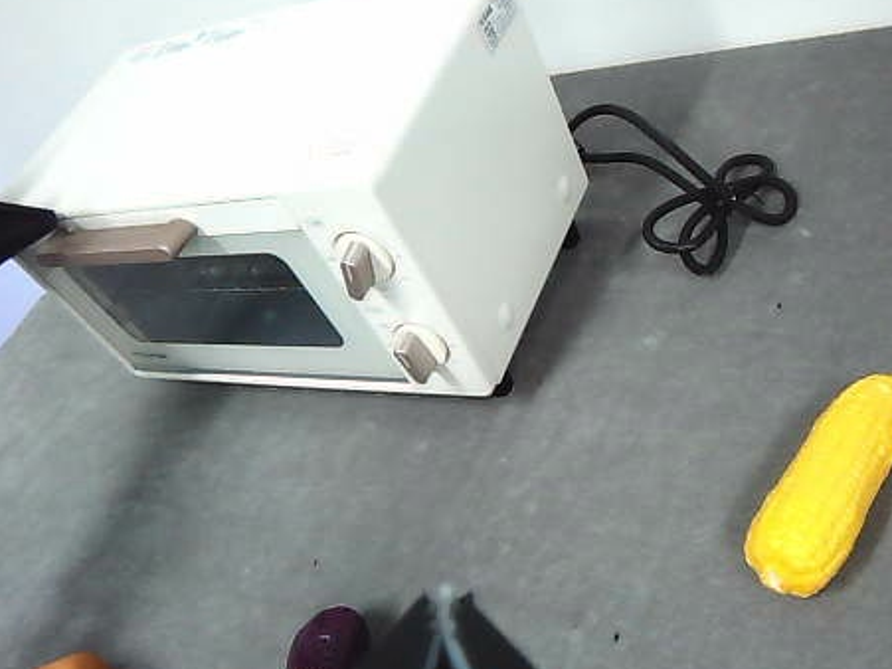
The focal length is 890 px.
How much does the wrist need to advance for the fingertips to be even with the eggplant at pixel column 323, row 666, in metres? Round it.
Approximately 0.29 metres.

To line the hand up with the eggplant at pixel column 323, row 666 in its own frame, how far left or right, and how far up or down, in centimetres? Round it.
7 centimetres left and 22 centimetres down.

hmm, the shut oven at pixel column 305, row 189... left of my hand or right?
Left.

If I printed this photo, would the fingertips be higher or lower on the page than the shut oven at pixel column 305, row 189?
Lower.

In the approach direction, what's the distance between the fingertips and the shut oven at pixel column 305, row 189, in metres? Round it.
Approximately 0.37 metres.

